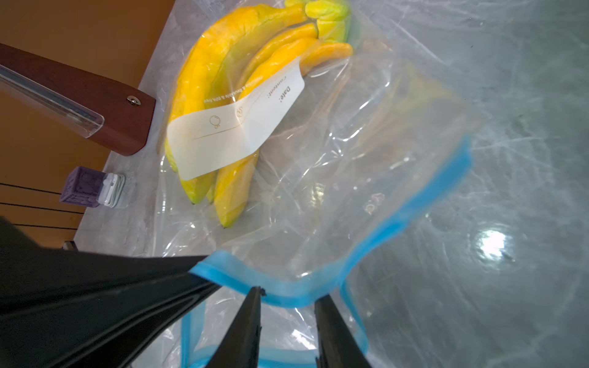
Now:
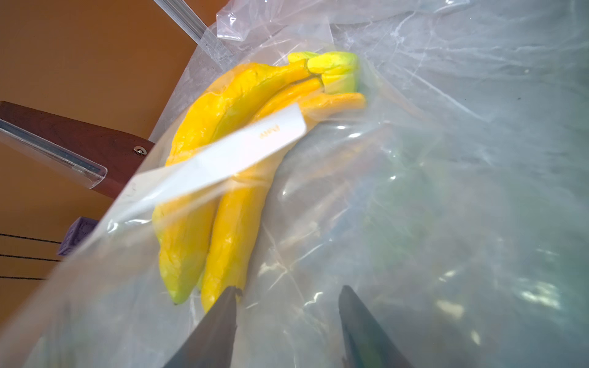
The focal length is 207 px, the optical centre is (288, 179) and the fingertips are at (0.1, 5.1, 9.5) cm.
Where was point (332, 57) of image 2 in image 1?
[326, 3]
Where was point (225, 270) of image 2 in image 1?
[234, 186]
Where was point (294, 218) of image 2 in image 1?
[292, 151]
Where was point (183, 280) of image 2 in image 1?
[198, 186]
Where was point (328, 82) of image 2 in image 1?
[322, 28]
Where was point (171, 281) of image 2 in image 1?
[188, 184]
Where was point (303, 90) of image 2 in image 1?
[300, 34]
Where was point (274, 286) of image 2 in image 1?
[275, 199]
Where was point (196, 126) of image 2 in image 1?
[202, 61]
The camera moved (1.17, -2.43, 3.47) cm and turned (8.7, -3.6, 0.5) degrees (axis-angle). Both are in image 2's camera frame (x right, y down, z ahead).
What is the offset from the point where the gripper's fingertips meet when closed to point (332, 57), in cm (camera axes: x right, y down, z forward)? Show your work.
Match in image 1: (326, 3)
Lens distortion: small
Corrected for the turn = (326, 3) rotated by (-8.7, 3.6, -0.5) degrees = (334, 49)
Shift in y = 49 − 57 = -8 px, too small to triangulate
Estimated depth ≈ 16.8 cm
Right of the camera ≈ 3.6 cm
Down from the camera ≈ -9.3 cm
From the fingertips = (right, down, depth) − fingertips = (3.6, -9.3, 16.8) − (0.1, 5.1, 9.5) = (3.5, -14.4, 7.3) cm
If I closed now, would that point be between the fingertips? no
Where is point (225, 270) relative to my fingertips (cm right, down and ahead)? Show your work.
Match in image 1: (234, 186)
Lens distortion: small, but non-square pixels can throw off triangulation
Estimated depth ≈ 14.1 cm
Right of the camera ≈ -4.3 cm
Down from the camera ≈ 5.8 cm
From the fingertips = (right, down, depth) − fingertips = (-4.3, 5.8, 14.1) − (0.1, 5.1, 9.5) = (-4.4, 0.7, 4.6) cm
If I closed now, would that point be between the fingertips? no
